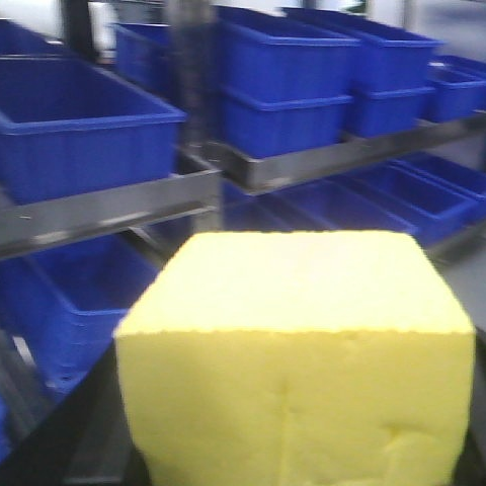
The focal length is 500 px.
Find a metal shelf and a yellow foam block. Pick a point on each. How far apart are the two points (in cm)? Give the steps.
Metal shelf: at (95, 209), depth ≈ 97.5 cm
Yellow foam block: at (296, 335), depth ≈ 7.8 cm
Difference in the image plane ≈ 39.4 cm
Depth difference = 97.5 - 7.8 = 89.7 cm
Straight-line distance = √(difference in the image plane² + depth difference²) = √(39.4² + 89.7²) = 98.0 cm
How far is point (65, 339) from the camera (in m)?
1.117
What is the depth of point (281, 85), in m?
1.327
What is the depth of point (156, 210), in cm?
108.4
